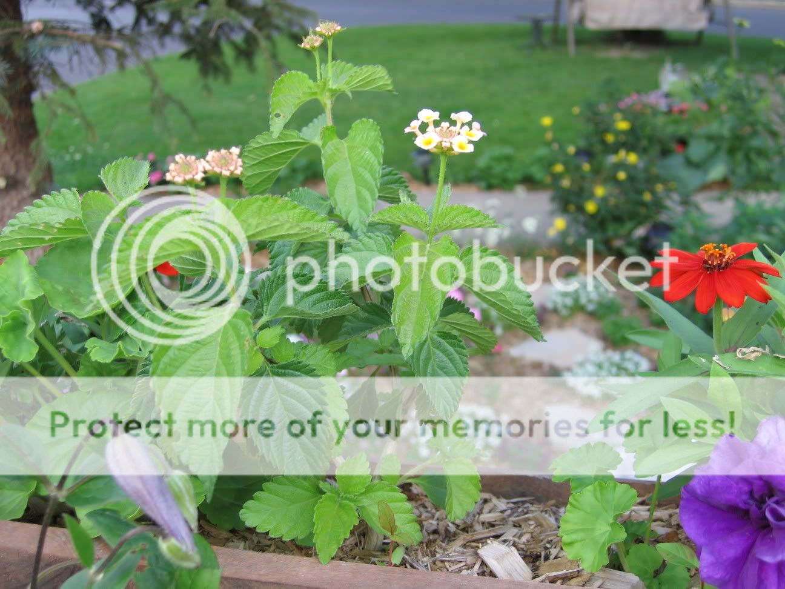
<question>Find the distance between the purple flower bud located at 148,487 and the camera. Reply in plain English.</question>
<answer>It's roughly 50.9 cm from the lens.</answer>
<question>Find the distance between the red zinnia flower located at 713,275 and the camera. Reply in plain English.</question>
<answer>It's roughly 64.5 cm from the lens.</answer>
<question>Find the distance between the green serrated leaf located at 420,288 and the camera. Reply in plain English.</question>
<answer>It's roughly 58.6 cm from the lens.</answer>
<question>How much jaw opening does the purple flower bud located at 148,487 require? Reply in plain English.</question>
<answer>Something like 1.7 cm.</answer>
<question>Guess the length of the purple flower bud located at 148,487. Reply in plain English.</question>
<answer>Roughly 6.0 cm at its longest.</answer>
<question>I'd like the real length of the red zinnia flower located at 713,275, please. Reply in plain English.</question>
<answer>I'd say 6.8 cm.</answer>
